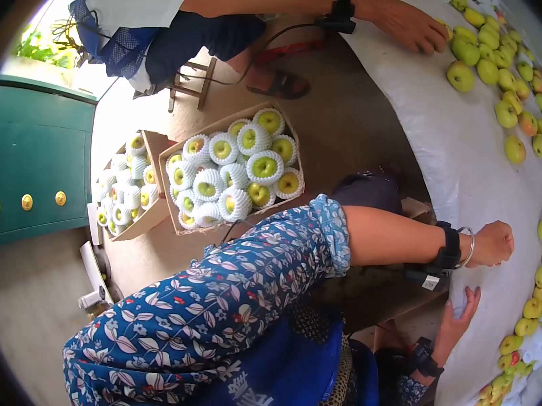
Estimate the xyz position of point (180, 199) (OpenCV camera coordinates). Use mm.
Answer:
(-257, -12, 550)

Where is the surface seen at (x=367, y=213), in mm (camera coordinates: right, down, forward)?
(107, 11, 213)

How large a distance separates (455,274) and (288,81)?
0.77 metres

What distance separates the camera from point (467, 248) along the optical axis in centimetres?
15.6

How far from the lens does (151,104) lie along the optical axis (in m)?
0.80

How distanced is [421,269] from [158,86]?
919 mm

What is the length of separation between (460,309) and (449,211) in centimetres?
21.4

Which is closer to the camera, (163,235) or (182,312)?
(182,312)

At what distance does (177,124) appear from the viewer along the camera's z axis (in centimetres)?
85.0

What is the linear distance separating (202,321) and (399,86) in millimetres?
404

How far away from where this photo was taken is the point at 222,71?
2.584 feet

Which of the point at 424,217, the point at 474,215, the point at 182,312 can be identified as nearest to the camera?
the point at 182,312

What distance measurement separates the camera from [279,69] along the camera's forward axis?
67.9 cm

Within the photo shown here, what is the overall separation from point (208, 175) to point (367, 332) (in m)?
0.80

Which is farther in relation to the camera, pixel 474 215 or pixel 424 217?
pixel 424 217

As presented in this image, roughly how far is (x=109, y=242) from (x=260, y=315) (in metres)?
1.42

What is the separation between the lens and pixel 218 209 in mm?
517

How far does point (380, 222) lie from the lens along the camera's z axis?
0.667 ft

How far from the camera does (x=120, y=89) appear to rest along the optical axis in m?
0.89

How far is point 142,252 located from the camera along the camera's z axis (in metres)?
0.98

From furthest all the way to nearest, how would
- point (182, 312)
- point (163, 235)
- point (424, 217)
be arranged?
point (163, 235) > point (424, 217) > point (182, 312)

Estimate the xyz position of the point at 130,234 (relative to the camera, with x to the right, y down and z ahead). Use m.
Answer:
(-0.636, 0.133, 0.774)

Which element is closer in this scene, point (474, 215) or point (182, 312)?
point (182, 312)
